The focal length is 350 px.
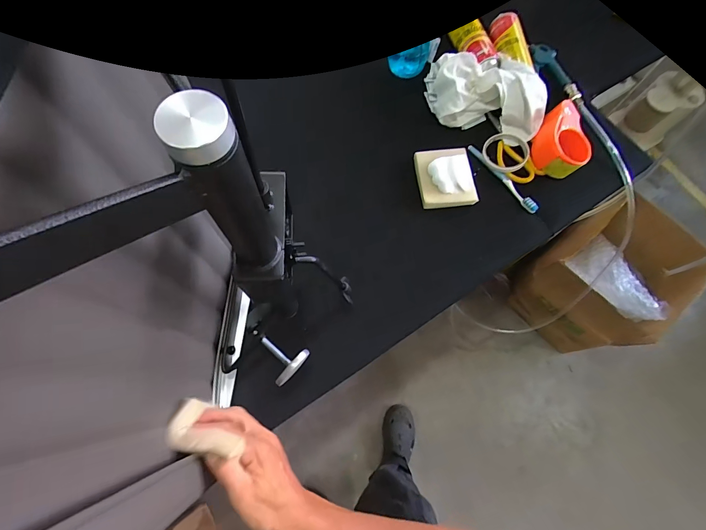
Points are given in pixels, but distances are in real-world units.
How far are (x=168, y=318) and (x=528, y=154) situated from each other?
0.68m

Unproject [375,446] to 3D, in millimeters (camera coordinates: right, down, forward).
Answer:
(79, 637, 1245)

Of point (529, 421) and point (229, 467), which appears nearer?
point (229, 467)

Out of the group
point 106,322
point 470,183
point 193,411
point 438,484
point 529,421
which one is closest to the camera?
point 106,322

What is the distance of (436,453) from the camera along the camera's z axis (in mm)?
1184

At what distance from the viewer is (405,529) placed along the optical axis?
0.37 metres

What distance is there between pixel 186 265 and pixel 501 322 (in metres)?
1.26

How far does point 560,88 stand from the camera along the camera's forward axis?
75.9 cm

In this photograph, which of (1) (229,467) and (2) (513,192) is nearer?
(1) (229,467)

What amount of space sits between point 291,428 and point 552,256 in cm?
100.9

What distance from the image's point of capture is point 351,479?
118.6cm

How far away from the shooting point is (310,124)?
0.86 metres

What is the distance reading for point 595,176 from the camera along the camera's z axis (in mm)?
677

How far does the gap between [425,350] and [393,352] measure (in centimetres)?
11.9

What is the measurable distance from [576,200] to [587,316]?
579mm

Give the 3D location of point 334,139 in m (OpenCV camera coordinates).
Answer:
(-0.046, -0.304, 0.855)

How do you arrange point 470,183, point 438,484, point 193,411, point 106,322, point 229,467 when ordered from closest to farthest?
1. point 106,322
2. point 229,467
3. point 193,411
4. point 470,183
5. point 438,484

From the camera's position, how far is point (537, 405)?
1289 mm

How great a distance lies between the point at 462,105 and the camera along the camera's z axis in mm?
697

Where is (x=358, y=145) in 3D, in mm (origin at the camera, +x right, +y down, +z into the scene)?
(14, -283, 840)

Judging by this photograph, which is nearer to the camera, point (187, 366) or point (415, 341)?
point (187, 366)

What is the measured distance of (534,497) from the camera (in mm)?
1194

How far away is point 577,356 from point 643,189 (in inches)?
38.42
